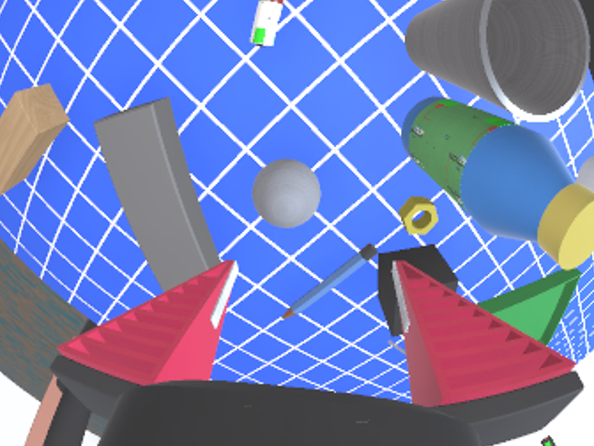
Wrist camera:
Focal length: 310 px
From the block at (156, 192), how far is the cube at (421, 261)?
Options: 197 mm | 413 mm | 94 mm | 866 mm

197 mm

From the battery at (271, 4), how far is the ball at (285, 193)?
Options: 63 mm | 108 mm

108 mm

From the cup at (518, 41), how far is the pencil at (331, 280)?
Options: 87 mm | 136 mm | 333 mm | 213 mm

213 mm

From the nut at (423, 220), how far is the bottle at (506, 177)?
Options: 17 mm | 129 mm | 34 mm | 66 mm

129 mm

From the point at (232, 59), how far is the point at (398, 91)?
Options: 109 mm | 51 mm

109 mm

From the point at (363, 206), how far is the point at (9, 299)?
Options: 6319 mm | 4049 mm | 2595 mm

2595 mm

